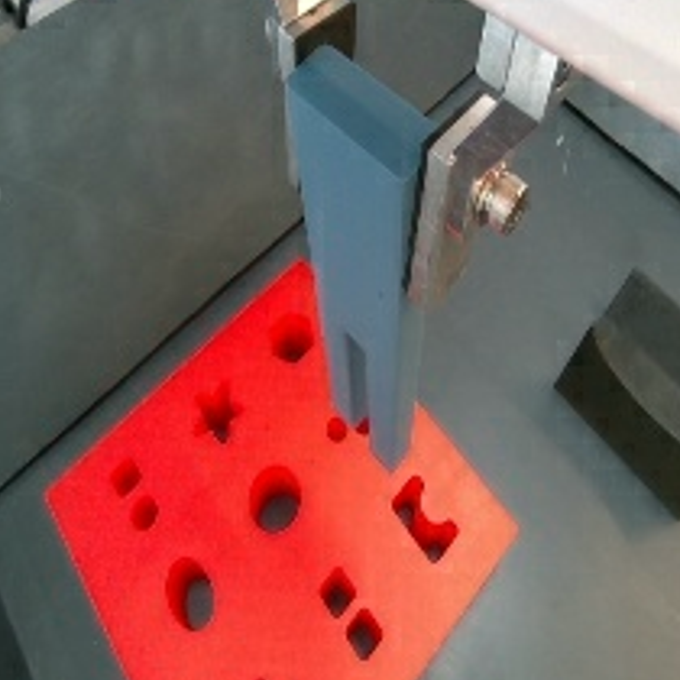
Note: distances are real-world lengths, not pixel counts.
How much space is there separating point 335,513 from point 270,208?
0.764ft

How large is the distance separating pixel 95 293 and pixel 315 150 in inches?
13.23

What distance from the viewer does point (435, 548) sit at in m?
0.373

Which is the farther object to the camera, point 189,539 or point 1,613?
point 1,613

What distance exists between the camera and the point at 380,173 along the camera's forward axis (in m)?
0.118

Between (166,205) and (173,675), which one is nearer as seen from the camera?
(173,675)

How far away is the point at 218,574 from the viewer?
329 millimetres

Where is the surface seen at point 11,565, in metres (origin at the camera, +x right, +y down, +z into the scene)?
(-0.244, 0.125, 0.377)

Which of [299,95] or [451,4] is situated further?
[451,4]

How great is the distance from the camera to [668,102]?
0.218 ft

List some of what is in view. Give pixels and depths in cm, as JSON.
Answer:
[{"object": "red board", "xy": [131, 552], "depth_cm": 33.4}]

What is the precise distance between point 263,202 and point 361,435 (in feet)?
0.665

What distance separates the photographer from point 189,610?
36.3cm

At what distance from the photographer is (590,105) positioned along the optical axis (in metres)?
0.558

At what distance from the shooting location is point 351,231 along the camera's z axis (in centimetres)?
14.3

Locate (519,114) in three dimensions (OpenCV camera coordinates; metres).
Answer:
(0.039, -0.037, 0.108)

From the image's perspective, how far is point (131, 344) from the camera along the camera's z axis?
0.429m

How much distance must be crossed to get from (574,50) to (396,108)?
0.184 ft
